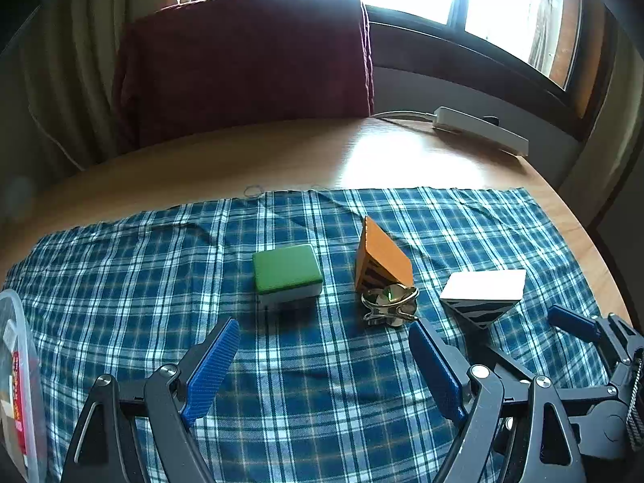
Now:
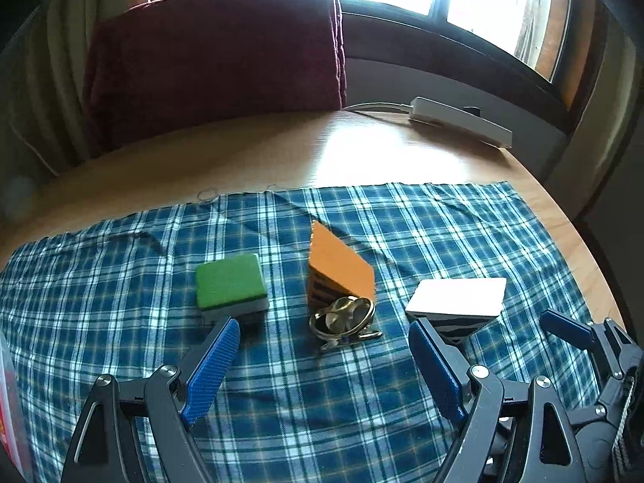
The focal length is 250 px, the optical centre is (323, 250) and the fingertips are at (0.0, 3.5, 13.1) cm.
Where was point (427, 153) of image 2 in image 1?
[450, 160]
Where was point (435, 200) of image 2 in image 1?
[461, 203]
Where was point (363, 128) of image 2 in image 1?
[391, 135]
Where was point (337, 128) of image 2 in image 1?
[367, 134]
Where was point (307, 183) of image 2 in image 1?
[343, 185]
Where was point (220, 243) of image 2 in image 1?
[270, 235]
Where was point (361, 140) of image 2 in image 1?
[393, 147]
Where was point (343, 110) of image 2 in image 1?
[371, 117]
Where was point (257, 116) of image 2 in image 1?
[292, 121]
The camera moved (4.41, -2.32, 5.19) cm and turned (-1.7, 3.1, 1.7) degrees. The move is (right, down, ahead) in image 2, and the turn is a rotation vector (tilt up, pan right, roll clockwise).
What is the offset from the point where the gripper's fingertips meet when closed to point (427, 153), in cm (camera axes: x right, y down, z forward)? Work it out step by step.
Match in image 1: (450, 160)
Lens distortion: too large to triangulate
Estimated depth ≈ 22.6 cm
Right of the camera ≈ 10.7 cm
Down from the camera ≈ -9.9 cm
Offset = (right, down, depth) − fingertips = (10.7, -9.9, 22.6) − (0.0, 3.5, 13.1) = (10.7, -13.4, 9.5) cm
Between the fingers? no
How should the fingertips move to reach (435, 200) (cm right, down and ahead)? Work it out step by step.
Match in image 1: (461, 203)
Lens distortion: too large to triangulate
Estimated depth ≈ 18.0 cm
Right of the camera ≈ 8.9 cm
Down from the camera ≈ -4.0 cm
Offset = (right, down, depth) − fingertips = (8.9, -4.0, 18.0) − (0.0, 3.5, 13.1) = (8.9, -7.5, 4.9) cm
Between the fingers? no
